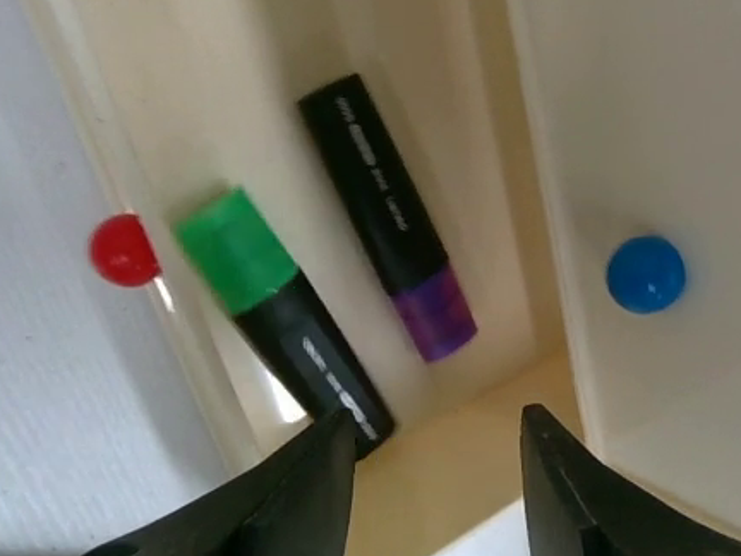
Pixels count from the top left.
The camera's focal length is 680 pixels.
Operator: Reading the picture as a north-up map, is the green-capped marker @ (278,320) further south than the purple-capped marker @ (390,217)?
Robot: Yes
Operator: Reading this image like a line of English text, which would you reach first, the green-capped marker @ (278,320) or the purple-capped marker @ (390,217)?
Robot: The green-capped marker
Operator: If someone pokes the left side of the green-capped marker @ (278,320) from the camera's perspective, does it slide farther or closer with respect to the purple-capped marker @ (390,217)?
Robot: Closer
